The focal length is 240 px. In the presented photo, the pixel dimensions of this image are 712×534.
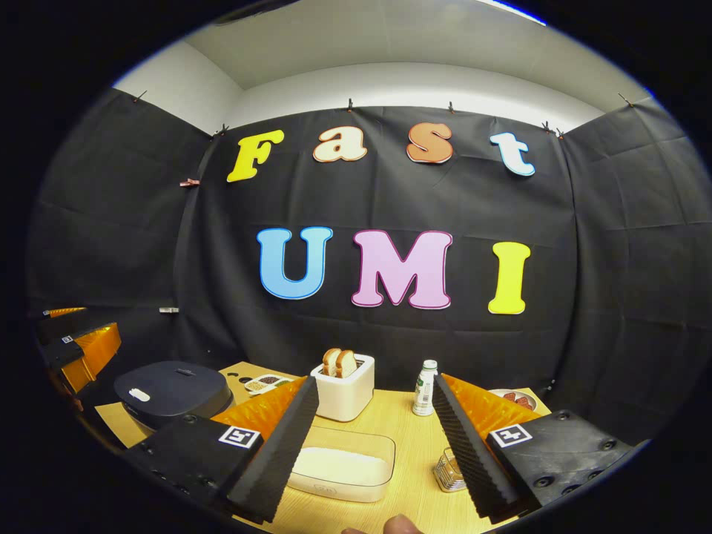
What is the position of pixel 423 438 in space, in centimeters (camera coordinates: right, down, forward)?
(16.0, 49.5, 43.4)

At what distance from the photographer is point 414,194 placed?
88.6 centimetres

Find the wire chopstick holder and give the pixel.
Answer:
[449,469]

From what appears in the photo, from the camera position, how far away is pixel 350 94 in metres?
1.019

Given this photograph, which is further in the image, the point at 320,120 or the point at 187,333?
the point at 320,120

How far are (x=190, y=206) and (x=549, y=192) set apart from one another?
1750 mm

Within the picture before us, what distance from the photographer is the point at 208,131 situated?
974mm

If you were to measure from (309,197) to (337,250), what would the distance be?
290 mm

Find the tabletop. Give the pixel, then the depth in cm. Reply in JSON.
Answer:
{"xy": [403, 423], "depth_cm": 52.3}

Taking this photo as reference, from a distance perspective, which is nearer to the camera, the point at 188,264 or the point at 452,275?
the point at 452,275

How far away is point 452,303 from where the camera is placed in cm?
81.9

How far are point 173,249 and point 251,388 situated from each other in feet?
2.666

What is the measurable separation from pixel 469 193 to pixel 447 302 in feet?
1.688

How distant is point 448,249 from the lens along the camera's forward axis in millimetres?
844

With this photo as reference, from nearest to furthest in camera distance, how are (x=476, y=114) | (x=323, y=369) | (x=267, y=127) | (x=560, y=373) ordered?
(x=323, y=369) → (x=560, y=373) → (x=476, y=114) → (x=267, y=127)

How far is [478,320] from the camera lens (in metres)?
0.795

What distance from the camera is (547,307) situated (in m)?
0.744

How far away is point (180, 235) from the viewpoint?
0.928 meters

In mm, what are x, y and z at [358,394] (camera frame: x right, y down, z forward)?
(0, 395, 569)
